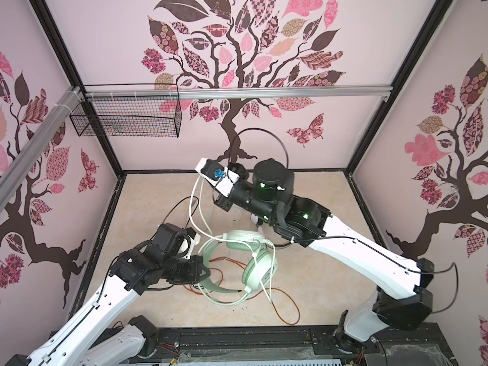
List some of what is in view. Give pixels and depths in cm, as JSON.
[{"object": "black wire basket", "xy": [123, 110], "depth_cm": 96.2}]
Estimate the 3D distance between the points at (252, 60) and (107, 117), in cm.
78.8
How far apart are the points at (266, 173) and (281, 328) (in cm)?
60.8
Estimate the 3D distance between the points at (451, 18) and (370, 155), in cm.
53.7
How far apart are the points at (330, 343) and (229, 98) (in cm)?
93.5
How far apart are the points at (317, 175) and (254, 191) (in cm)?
85.4
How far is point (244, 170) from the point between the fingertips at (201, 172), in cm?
10.9
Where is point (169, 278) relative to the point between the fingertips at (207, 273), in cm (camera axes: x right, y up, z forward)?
-8.3, 3.0, -12.6
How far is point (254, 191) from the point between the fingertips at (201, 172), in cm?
18.1
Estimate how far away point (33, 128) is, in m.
0.714
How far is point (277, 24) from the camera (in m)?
0.780
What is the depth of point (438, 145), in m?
0.769
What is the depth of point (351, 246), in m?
0.429
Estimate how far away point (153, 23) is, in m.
0.769
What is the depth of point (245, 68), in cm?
88.8
